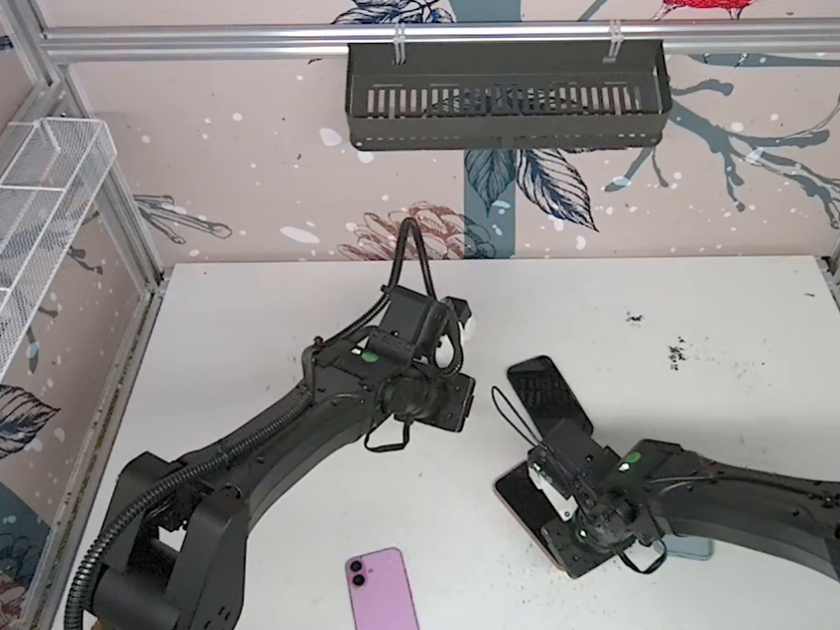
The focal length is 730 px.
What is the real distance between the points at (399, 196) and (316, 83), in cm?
22.6
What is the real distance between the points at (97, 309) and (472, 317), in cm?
64.5
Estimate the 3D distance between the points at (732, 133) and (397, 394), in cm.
71.9
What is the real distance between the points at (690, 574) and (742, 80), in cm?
67.5
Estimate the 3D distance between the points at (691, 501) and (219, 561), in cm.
37.7
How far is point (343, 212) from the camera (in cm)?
120.5
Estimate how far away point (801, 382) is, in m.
1.08
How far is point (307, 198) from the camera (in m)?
1.18
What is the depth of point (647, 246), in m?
1.25
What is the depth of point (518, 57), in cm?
94.7
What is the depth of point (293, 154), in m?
1.11
